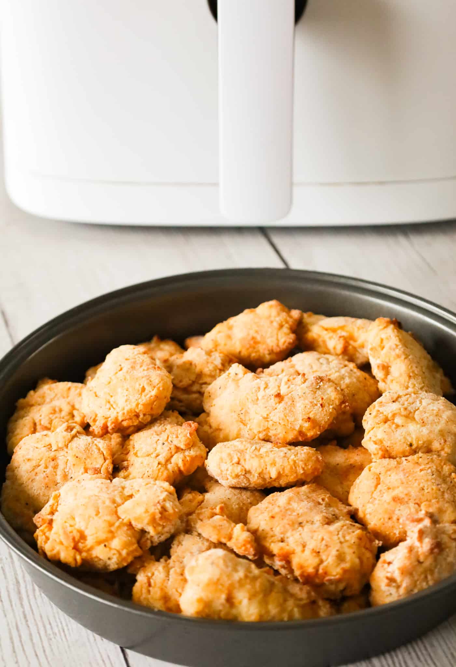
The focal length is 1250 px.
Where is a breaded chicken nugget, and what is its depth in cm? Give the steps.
Pixel: (239, 591)
Endpoints: (186, 578), (320, 612)
Size in pixels = √((320 - 186)² + (612 - 578)²) = 138 px
Physical size ≈ 5.8 cm
Depth = focal length × physical size / size in pixels = 1250 × 5.8 / 138 = 52.5 cm
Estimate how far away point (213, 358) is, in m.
0.69
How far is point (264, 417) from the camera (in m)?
0.62
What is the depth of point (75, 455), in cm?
61.2
